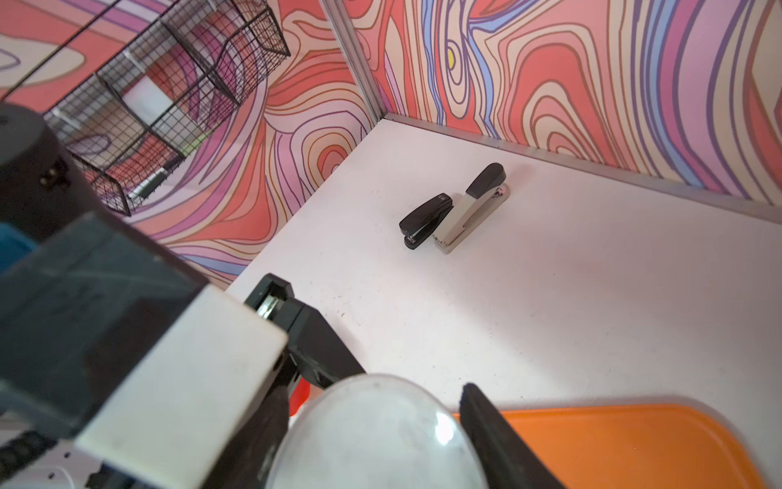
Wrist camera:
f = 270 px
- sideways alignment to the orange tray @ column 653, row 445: 26.1 centimeters right
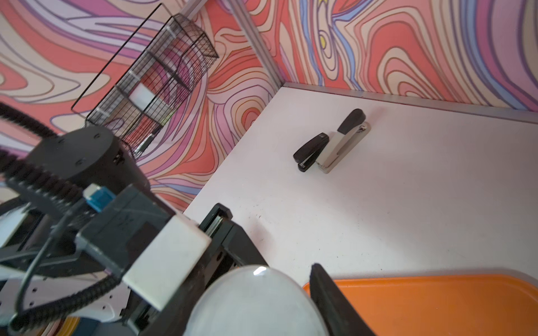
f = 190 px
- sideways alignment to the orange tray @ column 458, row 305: 26.6 centimeters right
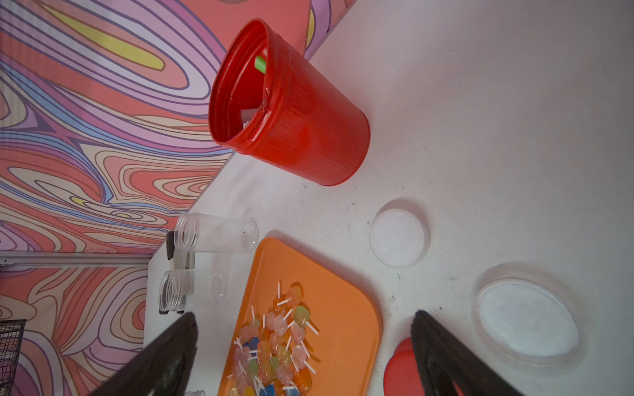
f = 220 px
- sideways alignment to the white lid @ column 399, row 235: 9.0 centimeters right
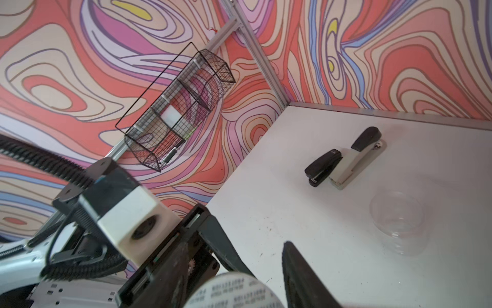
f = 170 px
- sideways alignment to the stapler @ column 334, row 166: 24.6 centimeters right
